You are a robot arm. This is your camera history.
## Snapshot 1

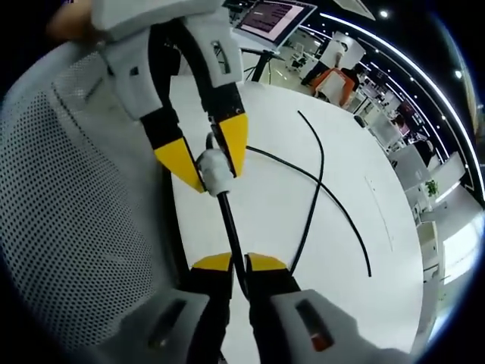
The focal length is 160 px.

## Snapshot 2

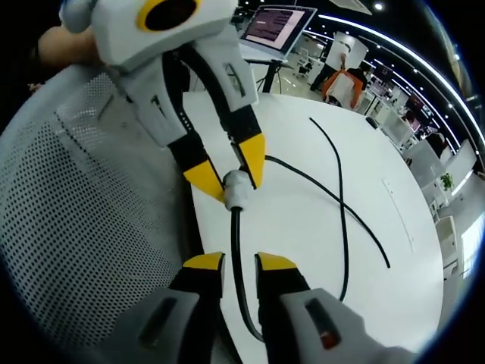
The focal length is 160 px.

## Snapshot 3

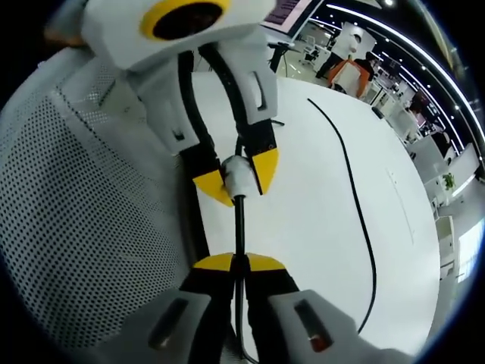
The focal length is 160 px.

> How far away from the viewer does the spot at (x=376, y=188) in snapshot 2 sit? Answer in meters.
0.361 m
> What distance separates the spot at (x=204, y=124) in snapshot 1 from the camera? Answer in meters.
0.311 m
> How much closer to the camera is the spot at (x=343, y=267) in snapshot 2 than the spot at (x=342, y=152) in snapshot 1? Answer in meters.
0.243 m
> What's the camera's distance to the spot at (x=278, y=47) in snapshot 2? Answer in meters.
0.384 m
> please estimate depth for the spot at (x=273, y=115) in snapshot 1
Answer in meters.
0.416 m
